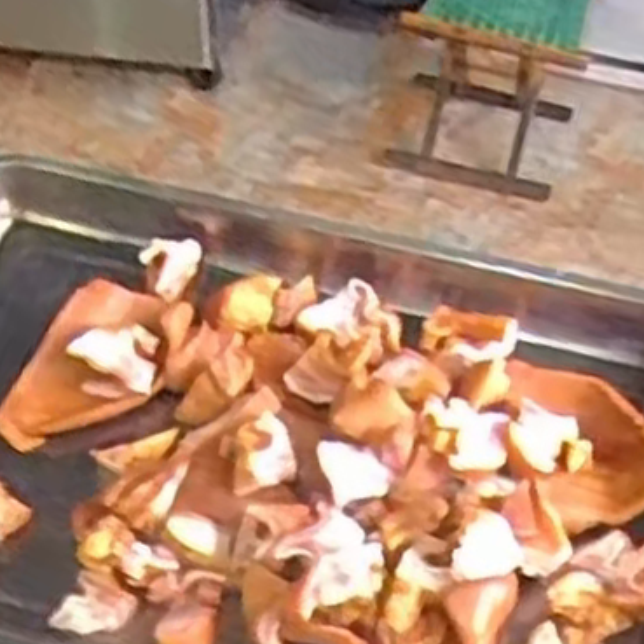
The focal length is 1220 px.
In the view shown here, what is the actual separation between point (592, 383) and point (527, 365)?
0.05m

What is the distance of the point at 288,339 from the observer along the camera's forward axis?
0.87 meters

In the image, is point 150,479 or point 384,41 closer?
point 150,479

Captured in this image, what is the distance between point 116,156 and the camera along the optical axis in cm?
236.3

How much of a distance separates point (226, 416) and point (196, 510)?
72 mm

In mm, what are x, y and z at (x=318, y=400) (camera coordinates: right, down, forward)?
(-2, 55, 850)

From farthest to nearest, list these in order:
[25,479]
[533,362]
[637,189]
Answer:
[637,189] → [533,362] → [25,479]

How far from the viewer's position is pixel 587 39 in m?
2.35

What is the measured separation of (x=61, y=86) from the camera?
2289 millimetres

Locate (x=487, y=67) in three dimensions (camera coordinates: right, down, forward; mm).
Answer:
(303, -465, 2335)

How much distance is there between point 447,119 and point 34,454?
1776 millimetres

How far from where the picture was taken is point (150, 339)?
861 millimetres

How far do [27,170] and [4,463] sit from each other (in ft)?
0.83

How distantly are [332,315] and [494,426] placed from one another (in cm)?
15.0

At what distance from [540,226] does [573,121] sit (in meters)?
0.29

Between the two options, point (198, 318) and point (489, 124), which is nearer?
point (198, 318)

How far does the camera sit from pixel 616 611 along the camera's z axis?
72.8cm

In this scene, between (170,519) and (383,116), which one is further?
(383,116)

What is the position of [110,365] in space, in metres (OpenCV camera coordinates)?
(-0.146, 0.030, 0.844)

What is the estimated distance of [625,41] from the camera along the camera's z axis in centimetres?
242.6

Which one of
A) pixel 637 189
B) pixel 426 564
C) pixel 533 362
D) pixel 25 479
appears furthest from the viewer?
pixel 637 189

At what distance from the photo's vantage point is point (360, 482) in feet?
2.60

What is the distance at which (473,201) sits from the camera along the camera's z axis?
232.4cm
